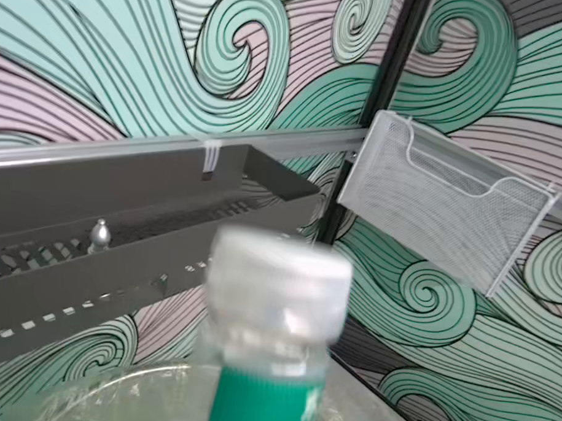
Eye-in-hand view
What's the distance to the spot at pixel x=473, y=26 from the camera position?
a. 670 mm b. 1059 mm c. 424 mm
a.

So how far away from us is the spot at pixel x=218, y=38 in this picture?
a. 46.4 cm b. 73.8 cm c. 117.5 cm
a.

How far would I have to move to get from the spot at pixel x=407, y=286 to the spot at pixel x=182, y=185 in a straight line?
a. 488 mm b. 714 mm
a.

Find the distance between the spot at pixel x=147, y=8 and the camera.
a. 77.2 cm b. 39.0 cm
b.

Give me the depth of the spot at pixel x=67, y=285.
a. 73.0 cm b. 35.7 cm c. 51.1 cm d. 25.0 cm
d.

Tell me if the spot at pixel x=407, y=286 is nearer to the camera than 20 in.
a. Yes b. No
b.

